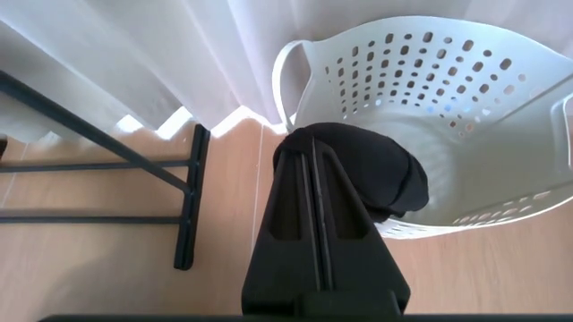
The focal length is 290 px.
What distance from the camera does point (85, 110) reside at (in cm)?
81.1

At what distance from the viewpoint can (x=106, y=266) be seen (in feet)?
2.531

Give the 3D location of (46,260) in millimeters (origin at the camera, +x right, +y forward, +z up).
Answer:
(-673, 807, -279)

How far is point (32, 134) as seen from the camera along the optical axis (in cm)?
92.6

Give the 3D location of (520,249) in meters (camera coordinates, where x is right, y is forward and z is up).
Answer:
(0.514, 0.628, -0.191)

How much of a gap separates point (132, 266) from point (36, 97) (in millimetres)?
532

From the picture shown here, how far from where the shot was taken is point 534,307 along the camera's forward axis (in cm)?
58.8

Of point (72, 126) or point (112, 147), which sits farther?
point (112, 147)

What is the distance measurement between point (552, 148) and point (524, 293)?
0.353 meters

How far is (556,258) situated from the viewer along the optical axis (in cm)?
61.0

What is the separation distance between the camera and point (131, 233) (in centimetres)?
79.5

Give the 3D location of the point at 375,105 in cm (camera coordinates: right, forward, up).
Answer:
(22.8, 73.2, 14.0)

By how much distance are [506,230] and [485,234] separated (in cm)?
4.6

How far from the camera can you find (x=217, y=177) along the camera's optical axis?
2.674 feet

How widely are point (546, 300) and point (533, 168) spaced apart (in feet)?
1.109

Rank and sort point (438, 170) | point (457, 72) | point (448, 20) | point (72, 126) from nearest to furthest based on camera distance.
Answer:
point (72, 126), point (448, 20), point (457, 72), point (438, 170)

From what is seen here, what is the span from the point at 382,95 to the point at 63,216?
0.965 metres

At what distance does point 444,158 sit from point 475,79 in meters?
0.207

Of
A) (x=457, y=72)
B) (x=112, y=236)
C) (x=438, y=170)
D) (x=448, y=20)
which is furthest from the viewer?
(x=112, y=236)

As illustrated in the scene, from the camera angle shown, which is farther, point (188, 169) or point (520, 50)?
point (188, 169)

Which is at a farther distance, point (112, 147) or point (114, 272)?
point (114, 272)

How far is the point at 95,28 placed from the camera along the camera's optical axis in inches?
23.14

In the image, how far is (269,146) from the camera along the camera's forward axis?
2.706 ft
